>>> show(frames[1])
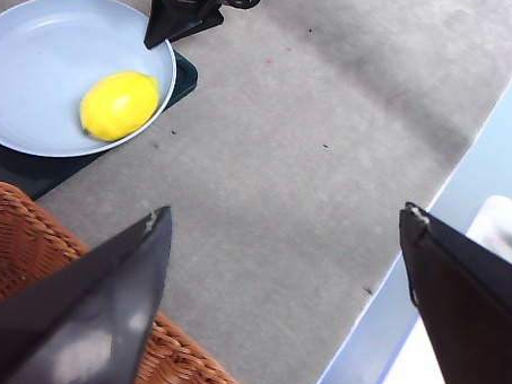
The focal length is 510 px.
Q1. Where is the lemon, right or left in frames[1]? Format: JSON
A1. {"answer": "left"}

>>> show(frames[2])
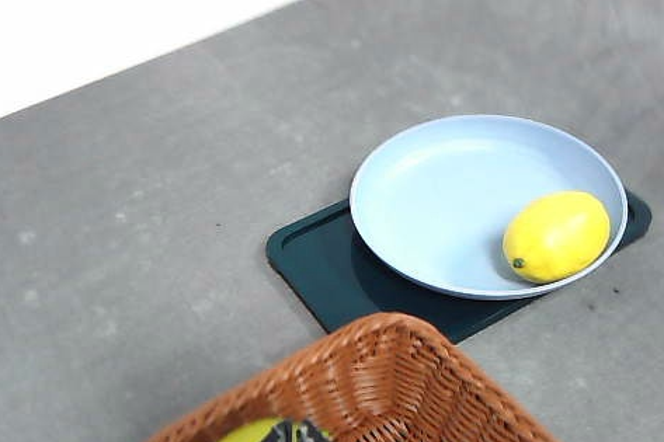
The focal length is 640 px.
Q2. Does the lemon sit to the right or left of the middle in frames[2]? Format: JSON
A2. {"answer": "right"}

